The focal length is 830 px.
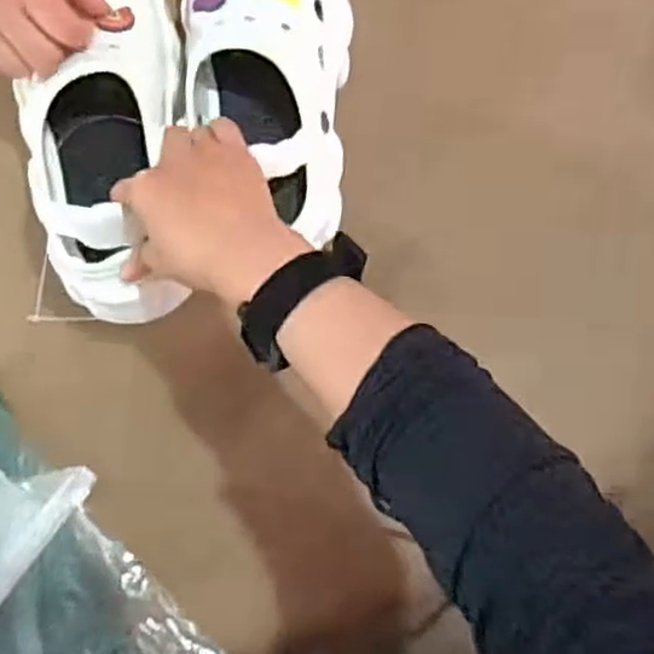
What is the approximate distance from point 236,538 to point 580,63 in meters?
0.44

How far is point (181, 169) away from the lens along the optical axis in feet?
1.54

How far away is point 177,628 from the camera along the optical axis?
0.60 meters

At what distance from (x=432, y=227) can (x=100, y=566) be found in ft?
1.11

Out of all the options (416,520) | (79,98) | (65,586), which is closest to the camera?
(416,520)

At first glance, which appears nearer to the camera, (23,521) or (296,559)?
(23,521)

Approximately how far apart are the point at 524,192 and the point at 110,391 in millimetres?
343

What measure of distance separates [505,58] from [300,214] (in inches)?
9.33

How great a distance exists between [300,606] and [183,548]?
0.09 m

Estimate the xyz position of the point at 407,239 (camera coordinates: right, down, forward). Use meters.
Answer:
(0.064, -0.069, 0.647)

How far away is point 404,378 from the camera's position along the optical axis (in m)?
0.36

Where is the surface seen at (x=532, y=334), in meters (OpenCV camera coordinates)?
(0.155, 0.005, 0.629)

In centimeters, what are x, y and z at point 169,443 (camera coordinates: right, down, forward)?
(-11.1, 8.1, 61.3)

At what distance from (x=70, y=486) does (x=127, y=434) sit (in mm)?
78

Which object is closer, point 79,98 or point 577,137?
point 79,98

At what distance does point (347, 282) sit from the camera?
16.07 inches

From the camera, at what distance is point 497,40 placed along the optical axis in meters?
0.65

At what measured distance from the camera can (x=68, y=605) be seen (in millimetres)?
596

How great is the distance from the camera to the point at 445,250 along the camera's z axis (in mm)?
644

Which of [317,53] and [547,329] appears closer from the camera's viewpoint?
[317,53]

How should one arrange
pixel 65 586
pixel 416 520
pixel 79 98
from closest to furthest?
pixel 416 520
pixel 79 98
pixel 65 586

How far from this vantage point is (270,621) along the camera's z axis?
60.7 cm

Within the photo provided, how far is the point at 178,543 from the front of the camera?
61.9 cm
